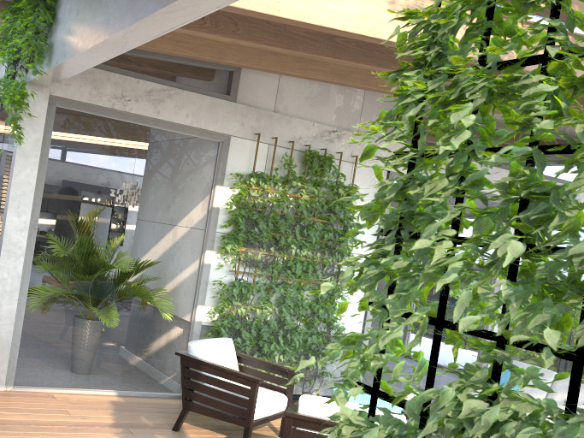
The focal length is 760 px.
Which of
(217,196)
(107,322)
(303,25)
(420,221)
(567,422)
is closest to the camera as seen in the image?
(567,422)

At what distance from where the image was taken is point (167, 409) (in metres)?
6.85

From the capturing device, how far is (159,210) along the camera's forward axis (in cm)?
723

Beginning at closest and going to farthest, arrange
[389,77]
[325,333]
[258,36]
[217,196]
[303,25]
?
[389,77], [303,25], [258,36], [217,196], [325,333]

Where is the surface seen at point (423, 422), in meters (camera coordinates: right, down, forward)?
(0.32, 0.49, 1.86)

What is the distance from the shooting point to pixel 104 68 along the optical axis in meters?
6.85

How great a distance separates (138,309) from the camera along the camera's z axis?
7.16 meters

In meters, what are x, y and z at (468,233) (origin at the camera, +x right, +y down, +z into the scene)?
(2.10, 0.17, 9.26)

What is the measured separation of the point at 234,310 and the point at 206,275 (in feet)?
1.48

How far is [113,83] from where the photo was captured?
6877 millimetres

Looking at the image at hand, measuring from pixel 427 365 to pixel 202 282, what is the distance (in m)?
5.70

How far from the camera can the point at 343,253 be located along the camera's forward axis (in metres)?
8.14

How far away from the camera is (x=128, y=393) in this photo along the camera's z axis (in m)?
7.11

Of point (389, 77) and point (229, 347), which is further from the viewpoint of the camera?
point (229, 347)

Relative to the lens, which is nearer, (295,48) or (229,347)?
(295,48)

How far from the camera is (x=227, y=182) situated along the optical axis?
756 cm

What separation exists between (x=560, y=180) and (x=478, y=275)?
345 inches

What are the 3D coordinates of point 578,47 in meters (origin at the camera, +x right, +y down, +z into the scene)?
(0.59, -0.35, 1.62)

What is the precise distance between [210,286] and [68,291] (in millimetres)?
1426

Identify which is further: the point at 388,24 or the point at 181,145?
the point at 181,145

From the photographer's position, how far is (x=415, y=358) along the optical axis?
209 cm

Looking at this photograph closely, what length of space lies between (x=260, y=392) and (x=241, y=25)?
3.00 metres

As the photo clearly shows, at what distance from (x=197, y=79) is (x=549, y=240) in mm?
6079
